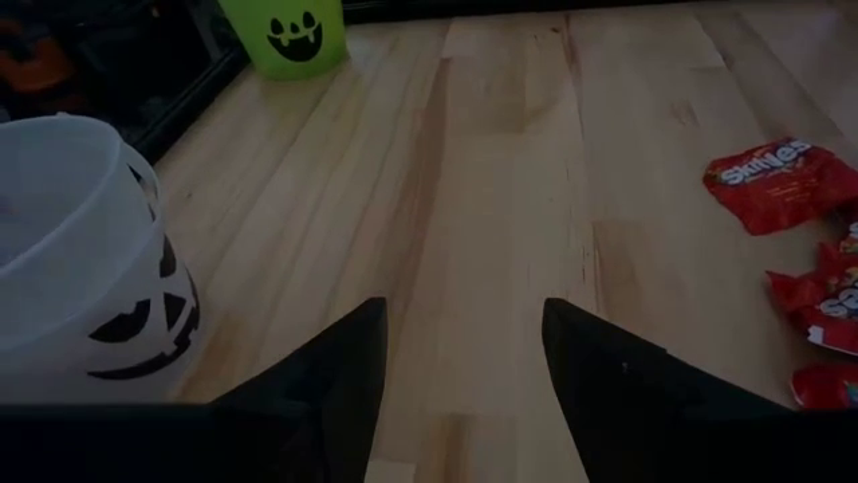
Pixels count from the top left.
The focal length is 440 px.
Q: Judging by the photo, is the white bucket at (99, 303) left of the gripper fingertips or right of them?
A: left
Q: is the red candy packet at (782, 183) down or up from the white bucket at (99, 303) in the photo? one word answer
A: up
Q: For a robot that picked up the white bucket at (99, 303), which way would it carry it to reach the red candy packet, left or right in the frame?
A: right
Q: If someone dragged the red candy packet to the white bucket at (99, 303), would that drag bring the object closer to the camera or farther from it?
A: closer
